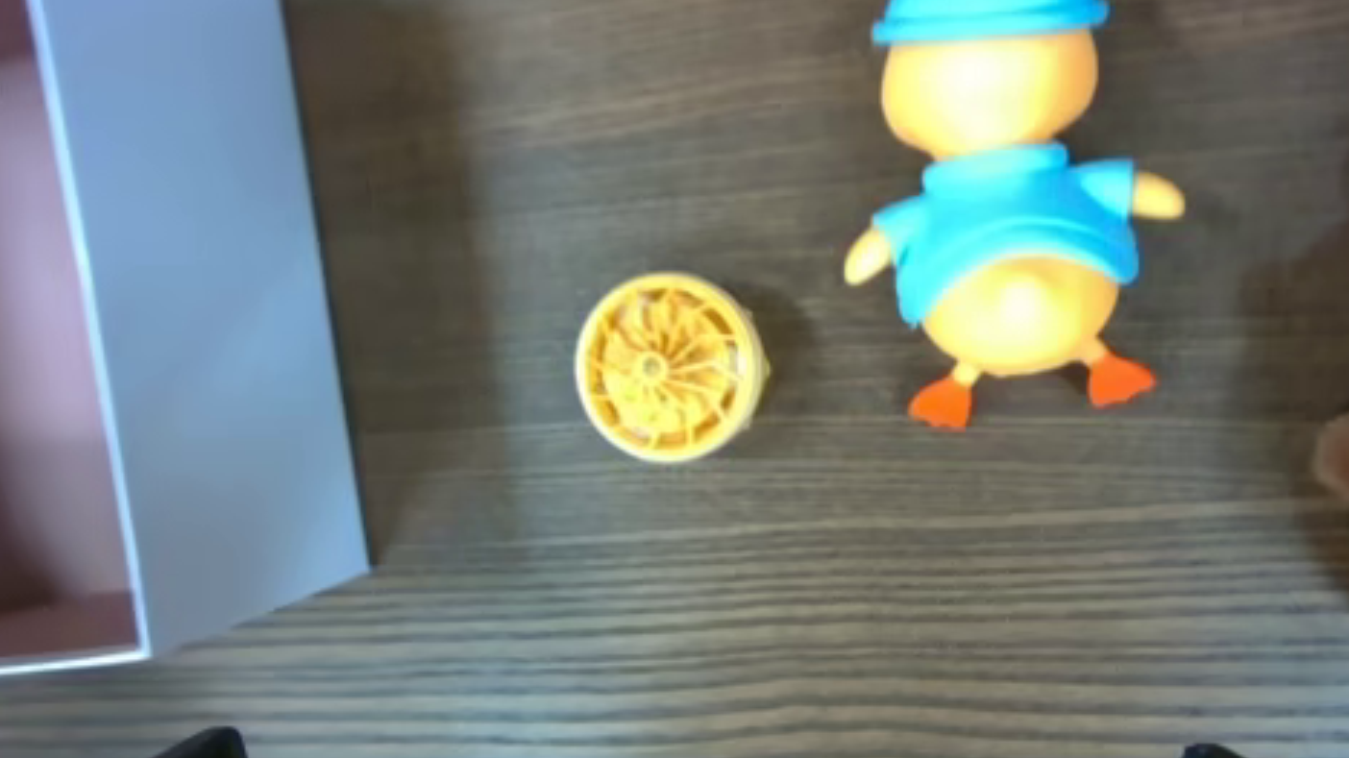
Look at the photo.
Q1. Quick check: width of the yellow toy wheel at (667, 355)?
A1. 5.2 centimeters.

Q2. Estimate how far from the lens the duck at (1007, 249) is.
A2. 20.8 centimeters.

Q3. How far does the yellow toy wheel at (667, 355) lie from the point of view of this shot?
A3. 25.3 centimeters.

